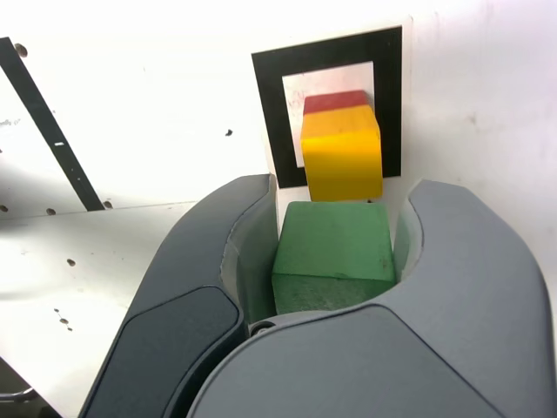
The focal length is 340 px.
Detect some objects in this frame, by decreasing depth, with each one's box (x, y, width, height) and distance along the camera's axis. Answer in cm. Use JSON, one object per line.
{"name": "red block", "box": [304, 91, 65, 24], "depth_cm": 22.3}
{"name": "yellow block", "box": [301, 105, 81, 96], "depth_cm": 17.6}

